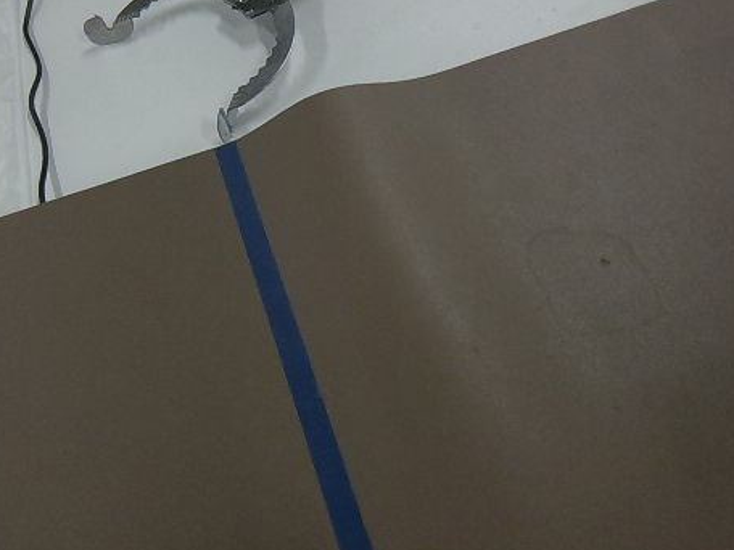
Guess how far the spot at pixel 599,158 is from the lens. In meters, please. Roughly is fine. About 0.31m.
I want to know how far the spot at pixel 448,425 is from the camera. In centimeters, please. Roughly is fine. About 26cm.
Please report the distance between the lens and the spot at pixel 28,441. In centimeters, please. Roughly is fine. About 27cm.
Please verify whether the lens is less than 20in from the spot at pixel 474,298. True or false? True.
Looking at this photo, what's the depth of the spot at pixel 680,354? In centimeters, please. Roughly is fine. About 26cm.
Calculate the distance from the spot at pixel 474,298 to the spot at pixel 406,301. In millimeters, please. About 25mm.
